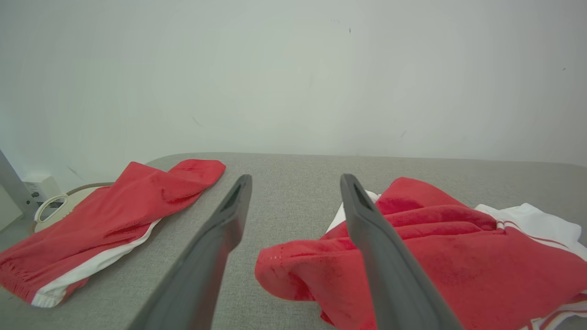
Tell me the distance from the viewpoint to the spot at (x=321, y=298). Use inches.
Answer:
The camera is 5.7 inches from the spot at (x=321, y=298).
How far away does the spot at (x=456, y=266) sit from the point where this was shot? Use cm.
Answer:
17.9 centimetres from the camera.
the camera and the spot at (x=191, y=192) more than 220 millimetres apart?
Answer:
Yes.
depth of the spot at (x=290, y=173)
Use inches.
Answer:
Around 15.1 inches.
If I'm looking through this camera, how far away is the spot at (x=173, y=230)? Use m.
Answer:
I'd say 0.271 metres.
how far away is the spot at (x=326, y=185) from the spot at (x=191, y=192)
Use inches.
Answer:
It comes to 7.7 inches.
